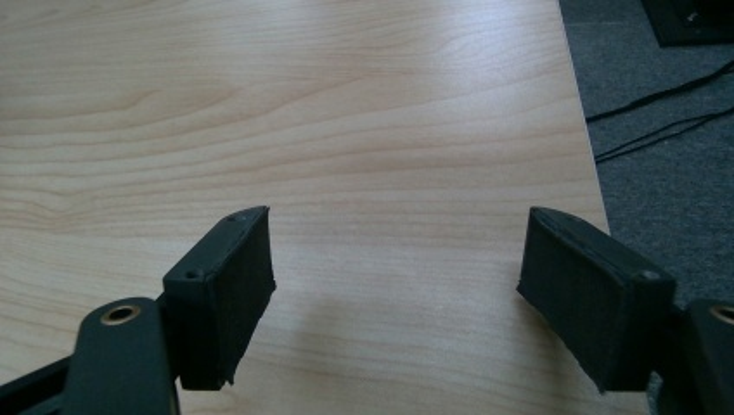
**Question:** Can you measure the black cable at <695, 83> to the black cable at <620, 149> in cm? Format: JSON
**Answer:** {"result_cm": 30.6}

